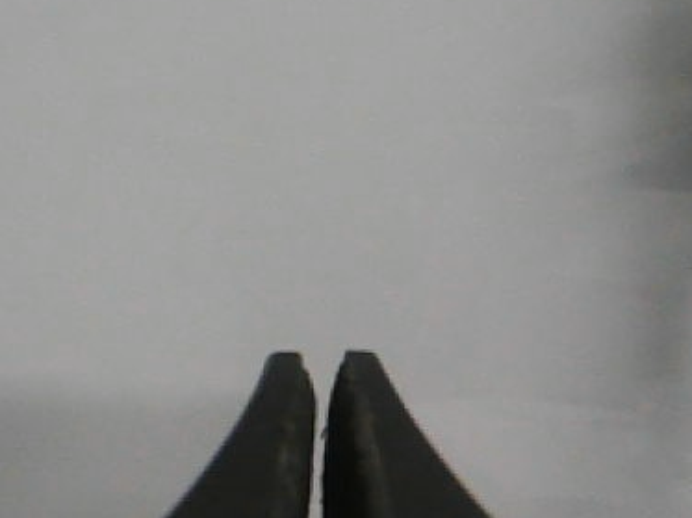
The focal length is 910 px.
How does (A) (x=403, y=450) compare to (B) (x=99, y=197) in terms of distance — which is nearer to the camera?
(A) (x=403, y=450)

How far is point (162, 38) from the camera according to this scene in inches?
6.89

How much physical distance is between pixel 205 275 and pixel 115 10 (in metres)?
0.057

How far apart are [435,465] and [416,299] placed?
0.102 meters

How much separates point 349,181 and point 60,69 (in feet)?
0.203

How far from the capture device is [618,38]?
0.169 m

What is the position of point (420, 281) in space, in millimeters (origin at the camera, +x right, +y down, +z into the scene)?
(15, 4, 190)

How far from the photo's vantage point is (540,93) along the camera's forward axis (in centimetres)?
17.4

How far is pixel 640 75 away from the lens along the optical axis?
172 mm

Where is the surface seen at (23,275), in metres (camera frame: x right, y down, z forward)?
(-0.068, 0.003, 0.194)

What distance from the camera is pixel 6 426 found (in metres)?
0.207

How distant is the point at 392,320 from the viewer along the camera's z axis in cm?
19.3

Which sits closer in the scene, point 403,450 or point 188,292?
point 403,450

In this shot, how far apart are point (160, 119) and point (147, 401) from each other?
0.207ft

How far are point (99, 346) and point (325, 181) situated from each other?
0.062 meters

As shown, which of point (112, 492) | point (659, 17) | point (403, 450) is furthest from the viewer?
point (112, 492)

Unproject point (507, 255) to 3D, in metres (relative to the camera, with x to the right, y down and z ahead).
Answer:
(0.033, -0.001, 0.186)

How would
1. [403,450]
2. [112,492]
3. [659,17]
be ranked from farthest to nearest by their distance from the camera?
[112,492] > [659,17] > [403,450]

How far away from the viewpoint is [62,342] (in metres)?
0.199

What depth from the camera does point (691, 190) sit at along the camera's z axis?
0.180 m

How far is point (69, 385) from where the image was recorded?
203 mm

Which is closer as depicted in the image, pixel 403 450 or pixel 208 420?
pixel 403 450
